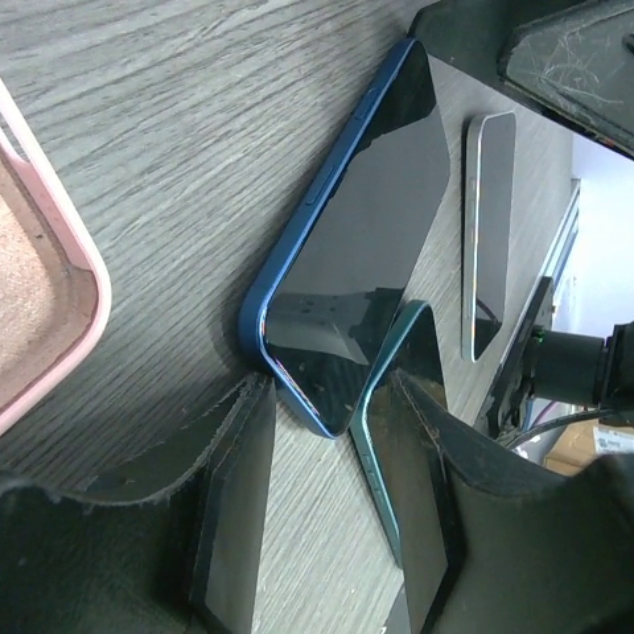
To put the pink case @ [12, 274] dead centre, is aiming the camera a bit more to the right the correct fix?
no
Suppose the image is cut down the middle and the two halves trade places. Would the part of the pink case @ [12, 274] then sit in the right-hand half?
yes
